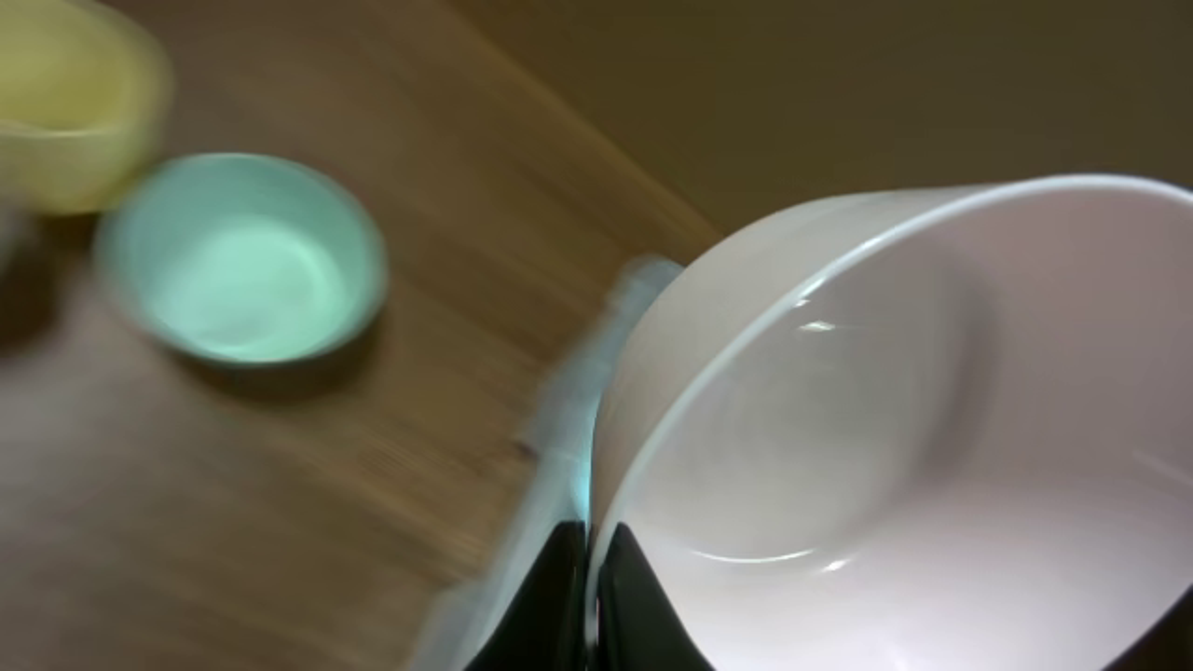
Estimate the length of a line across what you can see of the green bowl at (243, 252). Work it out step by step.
Real size ≈ 11.3 cm
Edges: (241, 155), (241, 362)
Apparent size = 362 − 155 = 207 px
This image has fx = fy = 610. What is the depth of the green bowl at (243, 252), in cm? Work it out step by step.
Depth = focal length × real size ÷ apparent size = 610 × 11.3 ÷ 207 = 33.3 cm
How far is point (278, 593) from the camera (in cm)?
30.1
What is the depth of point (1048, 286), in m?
0.113
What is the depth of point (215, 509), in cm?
30.0
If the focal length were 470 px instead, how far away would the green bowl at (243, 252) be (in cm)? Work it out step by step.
Depth = focal length × real size ÷ apparent size = 470 × 11.3 ÷ 207 = 25.7 cm
